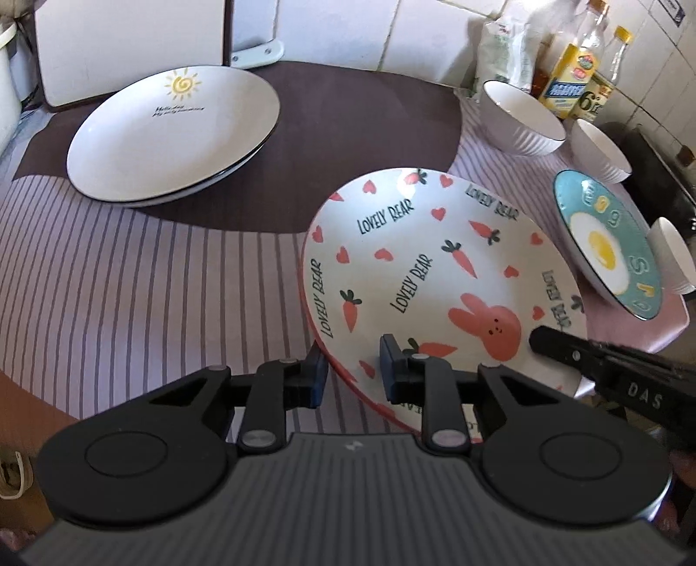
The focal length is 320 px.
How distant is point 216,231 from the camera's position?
0.21 m

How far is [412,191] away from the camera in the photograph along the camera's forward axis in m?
0.22

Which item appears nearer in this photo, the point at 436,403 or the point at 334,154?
the point at 436,403

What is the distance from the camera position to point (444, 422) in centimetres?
6.5

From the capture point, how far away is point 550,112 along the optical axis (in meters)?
0.33

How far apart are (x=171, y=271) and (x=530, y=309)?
0.804 feet

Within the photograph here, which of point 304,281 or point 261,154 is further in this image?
point 261,154

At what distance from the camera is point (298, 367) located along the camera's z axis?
10.4 cm

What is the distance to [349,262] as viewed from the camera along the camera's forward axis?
0.18 m

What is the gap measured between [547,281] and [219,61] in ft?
1.26

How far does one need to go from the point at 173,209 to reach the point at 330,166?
0.13 metres

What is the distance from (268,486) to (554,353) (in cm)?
18.4

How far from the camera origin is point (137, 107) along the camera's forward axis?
0.813ft

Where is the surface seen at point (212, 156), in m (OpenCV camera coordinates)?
(-0.116, -0.095, 0.241)

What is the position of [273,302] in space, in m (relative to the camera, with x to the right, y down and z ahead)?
(-0.048, 0.019, 0.195)

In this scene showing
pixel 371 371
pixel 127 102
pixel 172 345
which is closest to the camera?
pixel 371 371

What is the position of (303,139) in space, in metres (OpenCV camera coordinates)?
(-0.044, -0.120, 0.277)

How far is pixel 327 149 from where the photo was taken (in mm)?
275

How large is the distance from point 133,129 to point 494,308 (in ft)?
1.16

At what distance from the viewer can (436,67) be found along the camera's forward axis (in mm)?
401

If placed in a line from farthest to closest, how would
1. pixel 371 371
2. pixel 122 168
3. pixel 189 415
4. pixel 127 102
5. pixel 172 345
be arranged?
pixel 127 102, pixel 122 168, pixel 172 345, pixel 371 371, pixel 189 415

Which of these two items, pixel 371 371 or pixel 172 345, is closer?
pixel 371 371

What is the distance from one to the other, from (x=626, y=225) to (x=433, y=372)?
41.6 centimetres
